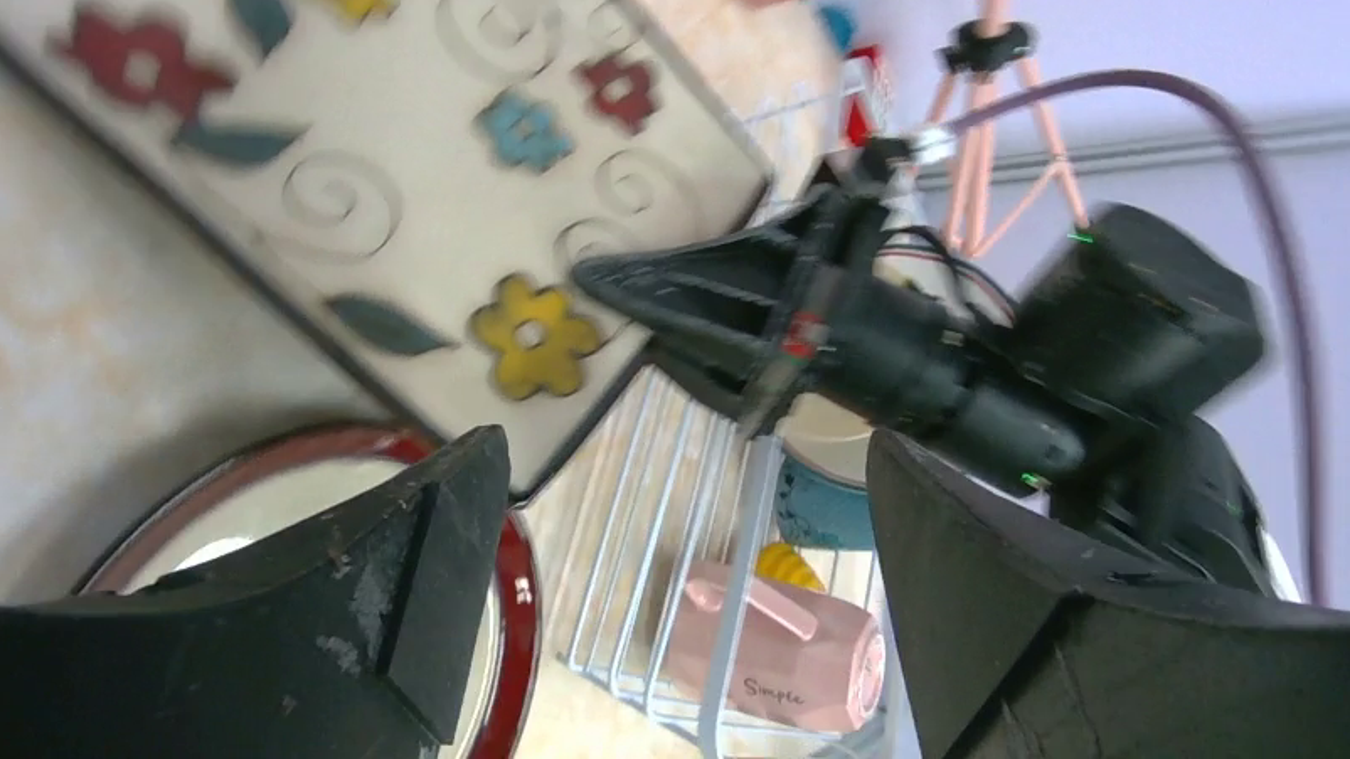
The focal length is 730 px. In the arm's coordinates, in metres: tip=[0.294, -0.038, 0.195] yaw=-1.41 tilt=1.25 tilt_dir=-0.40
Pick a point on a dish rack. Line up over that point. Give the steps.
Dish rack: at (682, 482)
Where the gripper would land: (226, 427)
Gap right in the picture ~ 0.299 m
Gap up in the picture ~ -0.045 m
Picture right, in the arm's axes = (cos(yaw), sin(yaw)) = (cos(-1.41), sin(-1.41)) = (0.160, -0.987)
Picture up, in the arm's axes = (-sin(yaw), cos(yaw)) = (0.987, 0.160)
Move = gap right * picture right + gap up * picture up = 0.299 * (0.160, -0.987) + (-0.045) * (0.987, 0.160) = (0.003, -0.302) m
New position = tip + move = (0.294, -0.038) + (0.003, -0.302) = (0.297, -0.340) m
Length of the move = sqrt(0.003**2 + (-0.302)**2) = 0.302 m
Lined up before moving (within 0.02 m)? 0.302 >= 0.02, so no
